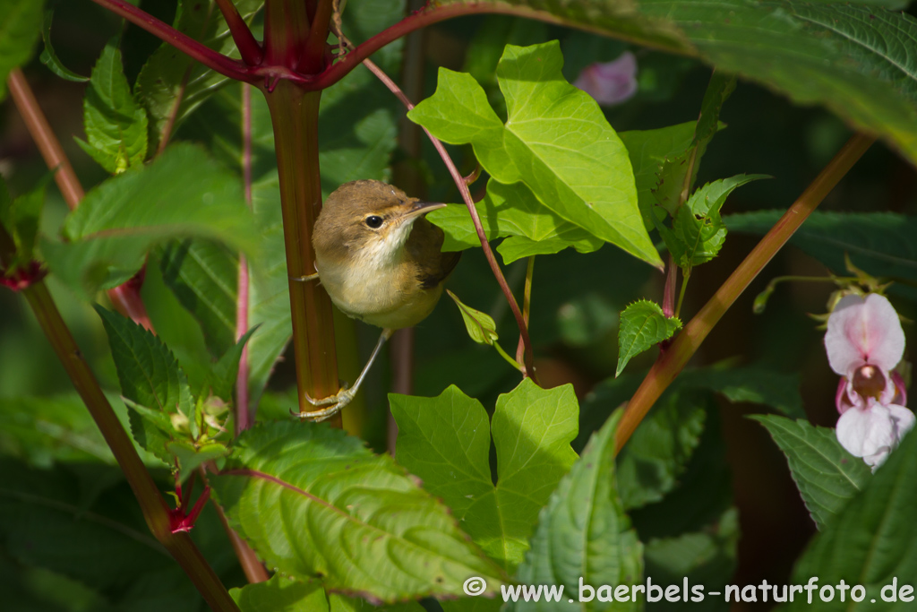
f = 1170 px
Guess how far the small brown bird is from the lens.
It's about 32.8 centimeters away.
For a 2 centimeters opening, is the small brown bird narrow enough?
No
